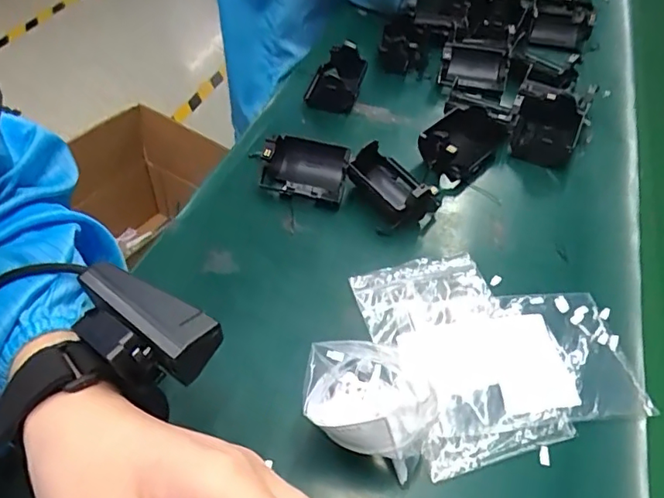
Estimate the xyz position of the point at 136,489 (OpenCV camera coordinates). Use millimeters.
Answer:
(-70, 86, 191)

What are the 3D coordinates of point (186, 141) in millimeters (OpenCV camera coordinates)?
(-332, -246, 1216)

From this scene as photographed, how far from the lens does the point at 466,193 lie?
0.48 metres

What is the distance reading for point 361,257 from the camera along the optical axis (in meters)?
0.41

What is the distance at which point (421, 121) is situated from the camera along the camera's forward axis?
1.766 feet

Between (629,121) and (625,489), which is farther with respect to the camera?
(629,121)

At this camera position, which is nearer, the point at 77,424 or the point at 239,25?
the point at 77,424

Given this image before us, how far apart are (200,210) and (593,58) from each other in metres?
0.52

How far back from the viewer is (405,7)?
2.169 ft

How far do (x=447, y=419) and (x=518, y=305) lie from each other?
4.27 inches

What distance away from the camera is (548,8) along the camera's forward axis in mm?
672

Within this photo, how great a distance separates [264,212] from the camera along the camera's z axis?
0.44 meters

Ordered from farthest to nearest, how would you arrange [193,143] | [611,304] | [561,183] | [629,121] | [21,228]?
[193,143]
[629,121]
[561,183]
[611,304]
[21,228]

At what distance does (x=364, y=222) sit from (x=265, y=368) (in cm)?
14.7

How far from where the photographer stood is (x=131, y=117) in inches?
49.63

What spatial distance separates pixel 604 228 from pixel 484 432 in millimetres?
214

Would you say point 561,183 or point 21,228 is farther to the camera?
point 561,183

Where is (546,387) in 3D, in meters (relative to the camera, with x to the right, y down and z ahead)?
(0.138, 0.089, 0.343)

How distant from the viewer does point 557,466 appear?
31.7 cm

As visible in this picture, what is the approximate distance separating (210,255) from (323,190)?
112 millimetres

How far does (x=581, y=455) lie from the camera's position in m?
0.32

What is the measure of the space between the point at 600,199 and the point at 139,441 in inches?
16.60

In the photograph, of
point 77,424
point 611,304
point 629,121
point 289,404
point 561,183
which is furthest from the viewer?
point 629,121
